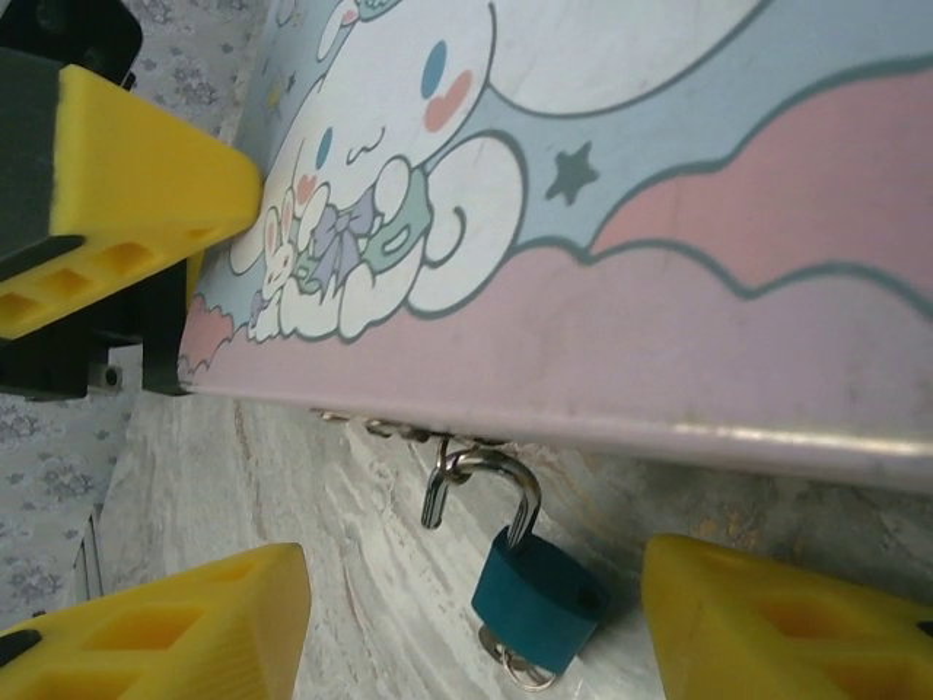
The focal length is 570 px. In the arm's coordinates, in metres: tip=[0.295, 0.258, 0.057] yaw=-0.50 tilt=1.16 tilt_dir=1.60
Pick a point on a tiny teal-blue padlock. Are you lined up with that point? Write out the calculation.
Tiny teal-blue padlock: at (537, 597)
Spot straight below the gripper: (601, 576)
Gap right in the picture ≈ -0.006 m
Gap up in the picture ≈ -0.003 m
Picture right, in the arm's axes = (cos(yaw), sin(yaw)) = (cos(-0.50), sin(-0.50)) = (0.878, -0.479)
Picture up, in the arm's axes = (-sin(yaw), cos(yaw)) = (0.479, 0.878)
Move = gap right × picture right + gap up × picture up = -0.006 × (0.878, -0.479) + (-0.003) × (0.479, 0.878) = (-0.007, 0.000) m
Goal = tip + move = (0.295, 0.258) + (-0.007, 0.000) = (0.288, 0.258) m
Distance to move = √((-0.007)² + 0.000²) = 0.007 m
Lined up (within 0.02 m)? 0.007 < 0.02, so yes
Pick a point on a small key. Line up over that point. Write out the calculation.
Small key: at (512, 670)
Spot straight below the gripper: (601, 576)
Gap right in the picture ≈ -0.035 m
Gap up in the picture ≈ -0.017 m
Picture right, in the arm's axes = (cos(yaw), sin(yaw)) = (cos(-0.50), sin(-0.50)) = (0.878, -0.479)
Picture up, in the arm's axes = (-sin(yaw), cos(yaw)) = (0.479, 0.878)
Move = gap right × picture right + gap up × picture up = -0.035 × (0.878, -0.479) + (-0.017) × (0.479, 0.878) = (-0.039, 0.002) m
Goal = tip + move = (0.295, 0.258) + (-0.039, 0.002) = (0.256, 0.260) m
Distance to move = √((-0.039)² + 0.002²) = 0.039 m
Lined up before the move (within 0.02 m)? 0.039 ≥ 0.02, so no
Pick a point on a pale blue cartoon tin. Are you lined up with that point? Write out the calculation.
Pale blue cartoon tin: at (700, 220)
Spot straight below the gripper: (601, 576)
Gap right in the picture ≈ 0.063 m
Gap up in the picture ≈ 0.014 m
Picture right, in the arm's axes = (cos(yaw), sin(yaw)) = (cos(-0.50), sin(-0.50)) = (0.878, -0.479)
Picture up, in the arm's axes = (-sin(yaw), cos(yaw)) = (0.479, 0.878)
Move = gap right × picture right + gap up × picture up = 0.063 × (0.878, -0.479) + 0.014 × (0.479, 0.878) = (0.062, -0.018) m
Goal = tip + move = (0.295, 0.258) + (0.062, -0.018) = (0.357, 0.240) m
Distance to move = √(0.062² + (-0.018)²) = 0.065 m
Lined up (within 0.02 m)? 0.065 ≥ 0.02, so no
